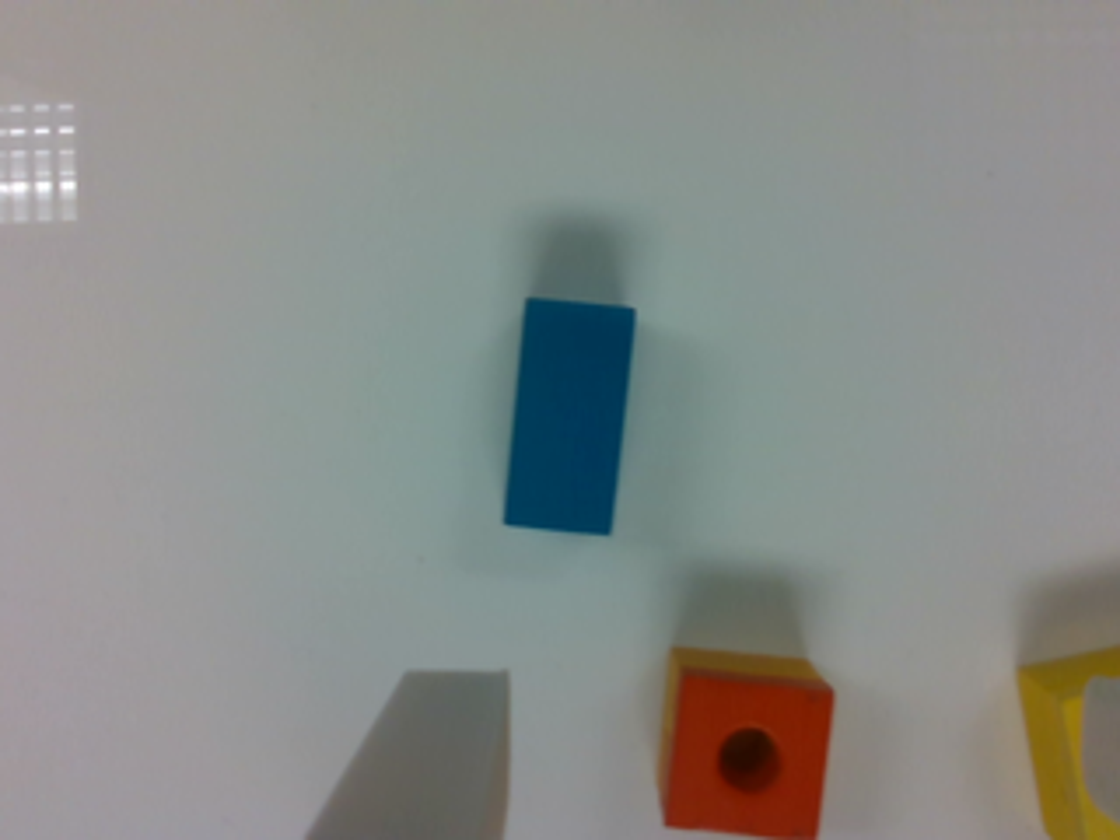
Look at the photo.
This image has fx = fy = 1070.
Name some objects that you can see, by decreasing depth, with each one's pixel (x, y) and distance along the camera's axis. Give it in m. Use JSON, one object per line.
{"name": "orange block with hole", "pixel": [743, 736], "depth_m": 0.298}
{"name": "yellow block", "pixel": [680, 659], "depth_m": 0.296}
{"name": "yellow block", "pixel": [1051, 694], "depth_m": 0.287}
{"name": "blue rectangular block", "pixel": [575, 358], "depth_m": 0.279}

